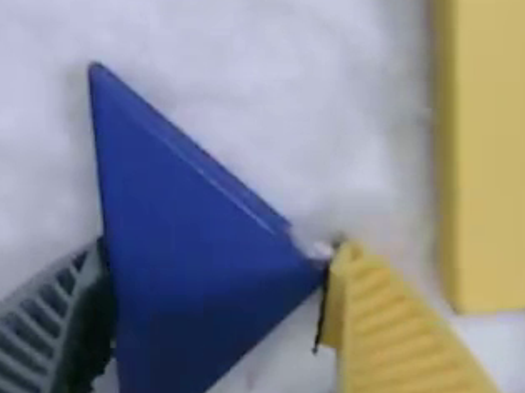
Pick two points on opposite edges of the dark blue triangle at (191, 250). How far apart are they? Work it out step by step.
Physical size ≈ 2.9 cm
Edge pixels: (104, 261), (292, 238)
Apparent size = sqrt((292 - 104)^2 + (261 - 238)^2) = 189 px
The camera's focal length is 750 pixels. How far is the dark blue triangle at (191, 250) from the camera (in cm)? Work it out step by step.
Depth = focal length * physical size / apparent size = 750 * 2.9 / 189 = 11.5 cm
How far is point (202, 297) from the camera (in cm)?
11.4
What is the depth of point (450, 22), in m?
0.10
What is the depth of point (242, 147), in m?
0.12
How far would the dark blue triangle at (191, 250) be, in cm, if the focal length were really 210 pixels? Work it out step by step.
Depth = focal length * physical size / apparent size = 210 * 2.9 / 189 = 3.2 cm
